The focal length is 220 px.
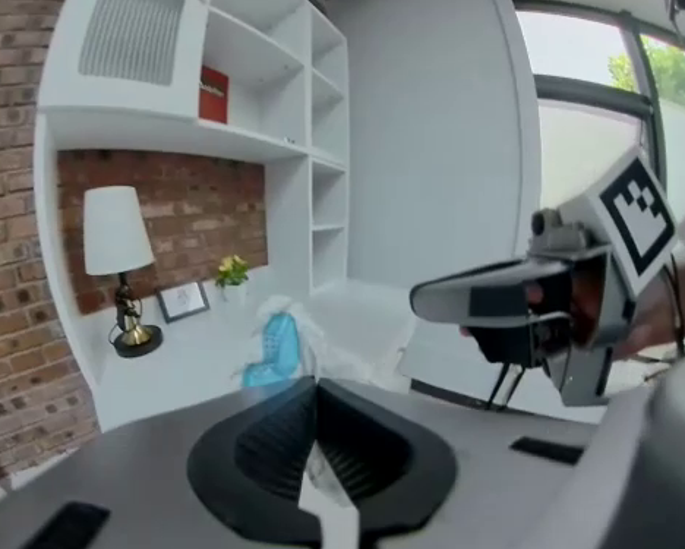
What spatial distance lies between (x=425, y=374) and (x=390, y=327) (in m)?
0.996

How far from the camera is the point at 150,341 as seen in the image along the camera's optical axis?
41.4 centimetres

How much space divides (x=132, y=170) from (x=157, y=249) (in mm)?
262

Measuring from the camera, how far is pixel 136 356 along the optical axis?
375 millimetres

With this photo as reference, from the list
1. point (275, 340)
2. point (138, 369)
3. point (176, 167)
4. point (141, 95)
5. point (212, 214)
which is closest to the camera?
point (275, 340)

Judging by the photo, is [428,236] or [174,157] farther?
[428,236]

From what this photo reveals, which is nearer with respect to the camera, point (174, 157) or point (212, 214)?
point (174, 157)

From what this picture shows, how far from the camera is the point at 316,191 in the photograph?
1032 millimetres

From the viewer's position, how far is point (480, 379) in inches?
49.44

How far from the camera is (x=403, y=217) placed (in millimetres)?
1265

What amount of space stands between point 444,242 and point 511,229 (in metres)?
0.365

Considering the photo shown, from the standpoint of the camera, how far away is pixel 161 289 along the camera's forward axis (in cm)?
53.7

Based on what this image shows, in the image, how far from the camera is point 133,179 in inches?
17.92

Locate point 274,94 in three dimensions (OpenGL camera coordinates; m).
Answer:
(-0.241, 0.689, -0.674)

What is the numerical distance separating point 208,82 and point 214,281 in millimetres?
660

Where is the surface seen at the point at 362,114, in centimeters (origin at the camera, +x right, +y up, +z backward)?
(14.3, 97.3, -118.6)

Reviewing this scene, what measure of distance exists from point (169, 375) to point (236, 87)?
0.947 m

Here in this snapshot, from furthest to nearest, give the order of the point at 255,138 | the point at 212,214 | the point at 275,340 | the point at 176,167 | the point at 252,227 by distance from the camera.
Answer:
the point at 252,227 > the point at 212,214 > the point at 176,167 > the point at 255,138 > the point at 275,340

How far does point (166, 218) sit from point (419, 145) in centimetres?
126.1

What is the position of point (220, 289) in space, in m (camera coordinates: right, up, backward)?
(-0.426, -0.054, -0.704)

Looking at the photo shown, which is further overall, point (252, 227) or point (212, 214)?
point (252, 227)

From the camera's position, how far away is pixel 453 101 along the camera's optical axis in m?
0.964

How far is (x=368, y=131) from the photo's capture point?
3.954 ft
